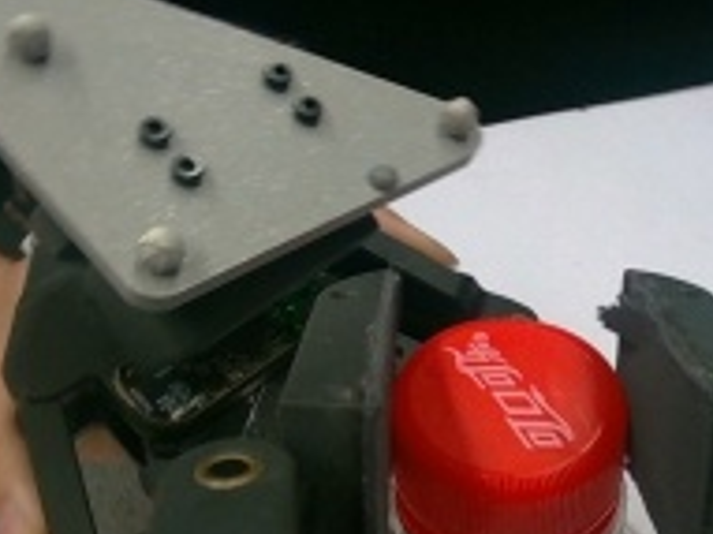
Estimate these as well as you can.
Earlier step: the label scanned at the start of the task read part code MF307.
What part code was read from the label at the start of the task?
The part code was MF307.
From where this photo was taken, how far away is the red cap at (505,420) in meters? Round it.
0.09 m
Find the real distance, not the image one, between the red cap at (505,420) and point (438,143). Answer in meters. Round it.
0.05 m
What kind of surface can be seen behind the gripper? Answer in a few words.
A plain white surface
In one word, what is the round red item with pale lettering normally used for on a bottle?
Sealing
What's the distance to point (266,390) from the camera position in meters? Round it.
0.15 m
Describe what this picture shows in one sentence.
A dark gripper with a grey plate mounted on it has its jaws on either side of a bottle with a red cap, with a white surface and a dark background behind.
